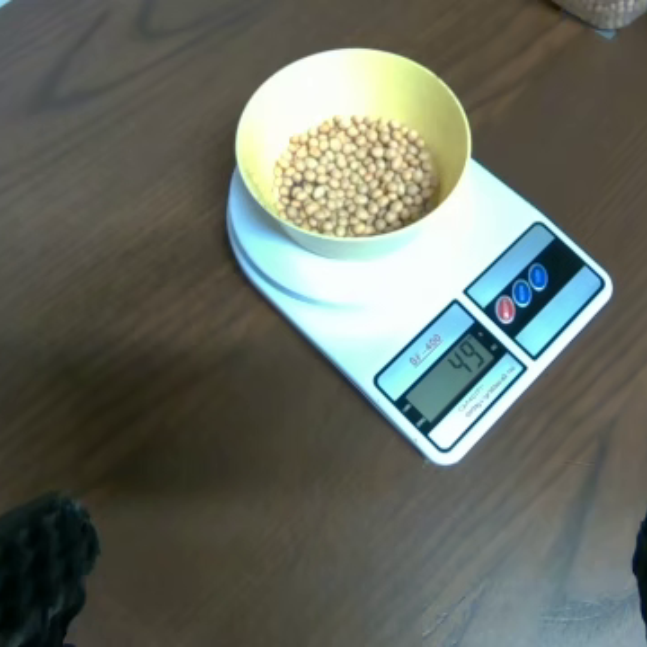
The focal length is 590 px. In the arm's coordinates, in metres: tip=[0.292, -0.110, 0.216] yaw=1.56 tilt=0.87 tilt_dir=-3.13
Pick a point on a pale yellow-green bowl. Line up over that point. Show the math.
Pale yellow-green bowl: pixel (342, 81)
Where the gripper would land: (376, 563)
Error right in the picture ≈ -0.019 m
Error up in the picture ≈ 0.247 m
Picture right, in the arm's axes = (cos(yaw), sin(yaw)) = (cos(1.56), sin(1.56)) = (0.011, 1.000)
Picture up, in the arm's axes = (-sin(yaw), cos(yaw)) = (-1.000, 0.011)
Move = error right × picture right + error up × picture up = -0.019 × (0.011, 1.000) + 0.247 × (-1.000, 0.011) = (-0.247, -0.016) m
Target = tip + move = (0.292, -0.110) + (-0.247, -0.016) = (0.045, -0.126) m
Length of the move = √((-0.247)² + (-0.016)²) = 0.248 m
Lined up already (within 0.02 m)? 0.248 ≥ 0.02, so no
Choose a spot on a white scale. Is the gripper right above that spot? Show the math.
White scale: pixel (443, 322)
Where the gripper would land: (376, 563)
Error right in the picture ≈ 0.037 m
Error up in the picture ≈ 0.123 m
Picture right, in the arm's axes = (cos(yaw), sin(yaw)) = (cos(1.56), sin(1.56)) = (0.011, 1.000)
Picture up, in the arm's axes = (-sin(yaw), cos(yaw)) = (-1.000, 0.011)
Move = error right × picture right + error up × picture up = 0.037 × (0.011, 1.000) + 0.123 × (-1.000, 0.011) = (-0.123, 0.038) m
Target = tip + move = (0.292, -0.110) + (-0.123, 0.038) = (0.169, -0.072) m
Length of the move = √((-0.123)² + 0.038²) = 0.129 m
Lined up (within 0.02 m)? 0.129 ≥ 0.02, so no
